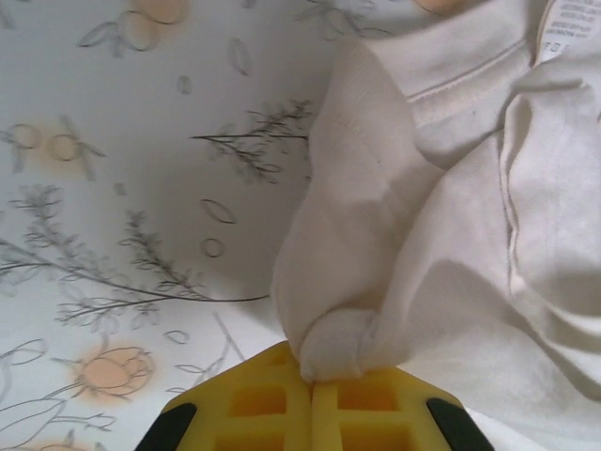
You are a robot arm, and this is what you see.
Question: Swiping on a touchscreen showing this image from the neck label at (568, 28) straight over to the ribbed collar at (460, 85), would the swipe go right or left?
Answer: Left.

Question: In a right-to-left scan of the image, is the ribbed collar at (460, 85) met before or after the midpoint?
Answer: Before.

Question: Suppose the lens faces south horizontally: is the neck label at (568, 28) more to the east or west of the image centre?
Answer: West.

